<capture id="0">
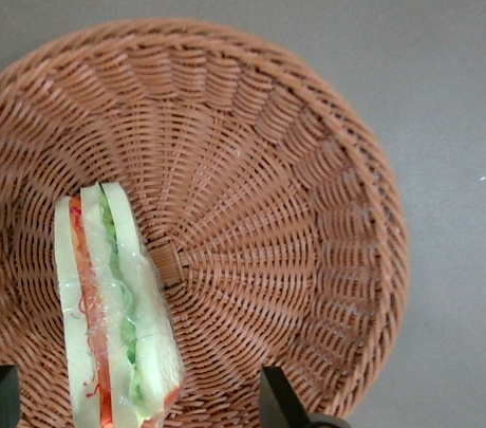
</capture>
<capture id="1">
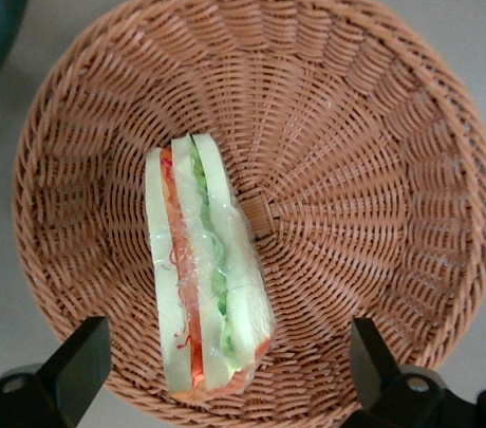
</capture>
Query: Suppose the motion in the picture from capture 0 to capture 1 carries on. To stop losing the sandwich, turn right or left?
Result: right
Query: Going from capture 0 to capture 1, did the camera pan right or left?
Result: left
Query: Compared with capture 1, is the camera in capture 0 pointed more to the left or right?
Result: right
